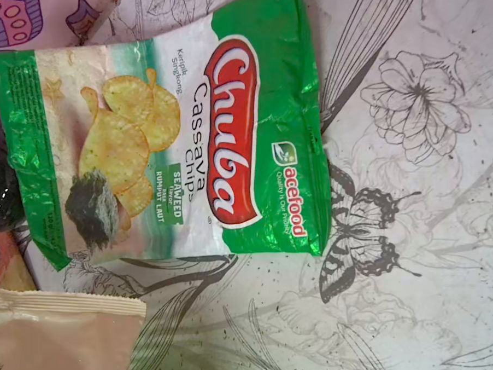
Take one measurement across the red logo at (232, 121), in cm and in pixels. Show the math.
True span: about 14.1 cm
Edges: (230, 36), (235, 228)
Apparent span = sqrt((235 - 230)^2 + (228 - 36)^2) = 192 px
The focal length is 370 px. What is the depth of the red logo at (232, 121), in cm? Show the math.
Distance = focal length * true span / apparent span = 370 * 14.1 / 192 = 27.2 cm
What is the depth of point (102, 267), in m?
0.413
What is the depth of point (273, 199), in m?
0.253
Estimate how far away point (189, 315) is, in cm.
33.4
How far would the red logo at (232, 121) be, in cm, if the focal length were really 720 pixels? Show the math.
Distance = focal length * true span / apparent span = 720 * 14.1 / 192 = 52.9 cm
